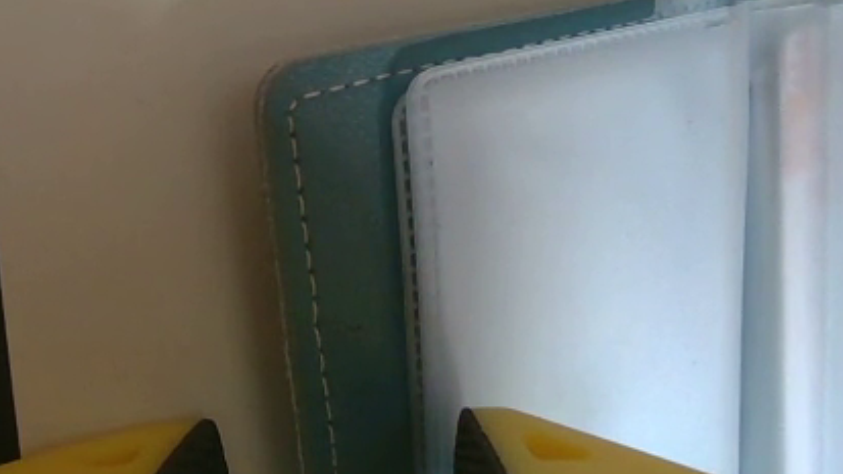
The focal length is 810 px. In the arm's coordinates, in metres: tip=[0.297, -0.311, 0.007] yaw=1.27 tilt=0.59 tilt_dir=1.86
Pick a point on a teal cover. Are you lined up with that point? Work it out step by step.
Teal cover: at (333, 270)
Where the gripper would land: (329, 444)
Error right in the image ~ 0.000 m
Error up in the image ~ 0.022 m
Image right, in the arm's axes = (cos(yaw), sin(yaw)) = (cos(1.27), sin(1.27)) = (0.296, 0.955)
Image up, in the arm's axes = (-sin(yaw), cos(yaw)) = (-0.955, 0.296)
Move = error right * image right + error up * image up = 0.000 * (0.296, 0.955) + 0.022 * (-0.955, 0.296) = (-0.021, 0.007) m
Goal = tip + move = (0.297, -0.311) + (-0.021, 0.007) = (0.276, -0.304) m
Length of the move = sqrt((-0.021)**2 + 0.007**2) = 0.022 m
Lined up (within 0.02 m)? 0.022 >= 0.02, so no
